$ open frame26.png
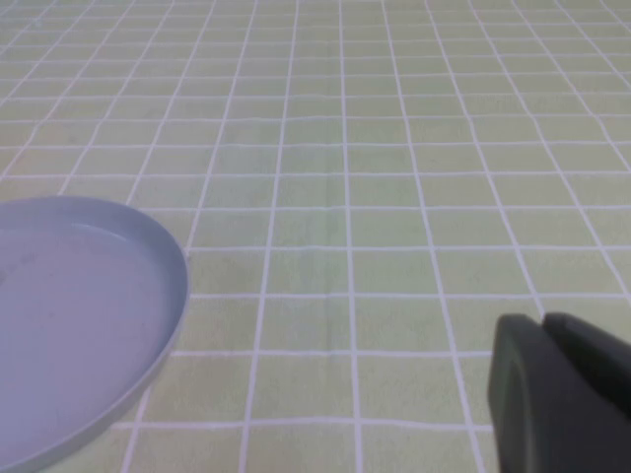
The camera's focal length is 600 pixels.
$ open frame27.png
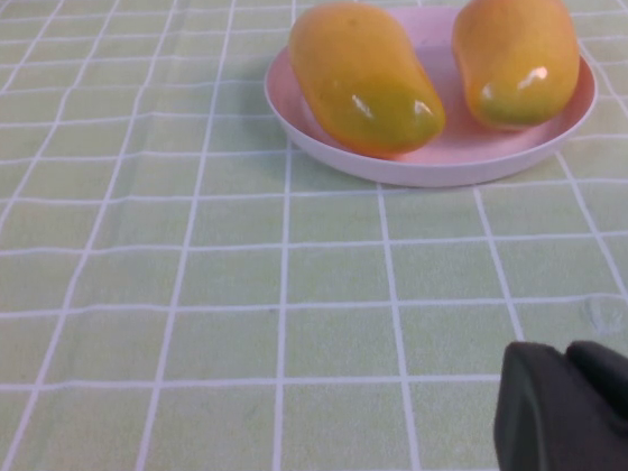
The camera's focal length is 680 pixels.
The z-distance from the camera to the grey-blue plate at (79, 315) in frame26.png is 0.314 m.
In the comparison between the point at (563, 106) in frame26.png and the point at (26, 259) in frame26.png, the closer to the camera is the point at (26, 259) in frame26.png.
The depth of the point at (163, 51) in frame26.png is 0.575 m.
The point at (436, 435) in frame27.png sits 0.242 m from the camera.
